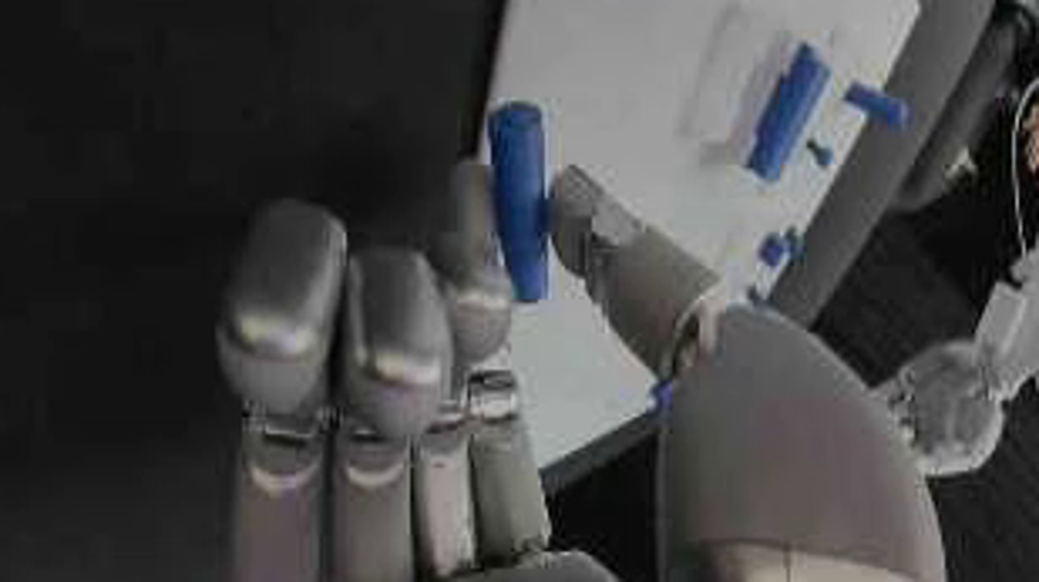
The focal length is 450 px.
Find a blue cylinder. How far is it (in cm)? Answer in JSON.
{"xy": [781, 129], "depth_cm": 21.1}
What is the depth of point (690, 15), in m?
0.17
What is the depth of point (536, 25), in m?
0.14
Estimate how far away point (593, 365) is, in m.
0.31
